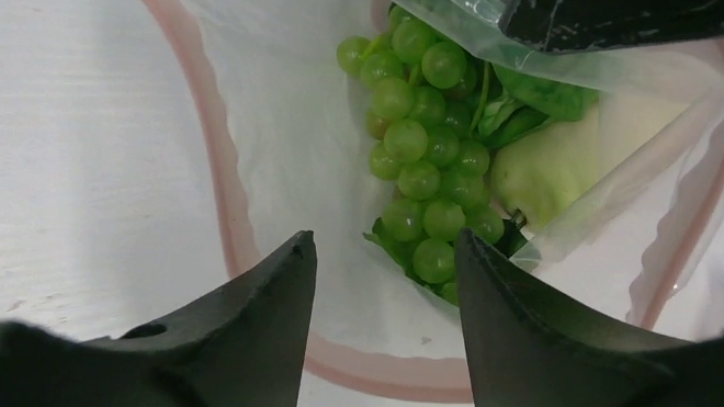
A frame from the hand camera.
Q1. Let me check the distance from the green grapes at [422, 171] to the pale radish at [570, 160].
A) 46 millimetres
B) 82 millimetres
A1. B

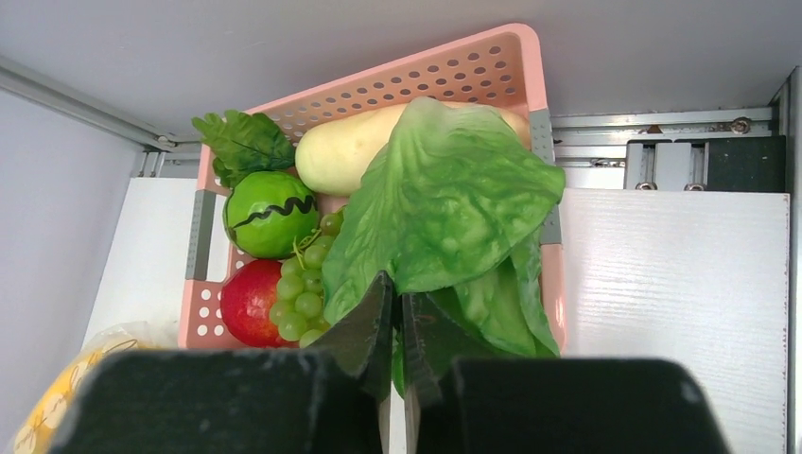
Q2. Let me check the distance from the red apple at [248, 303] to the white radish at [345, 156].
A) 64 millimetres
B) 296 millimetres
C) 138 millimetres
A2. C

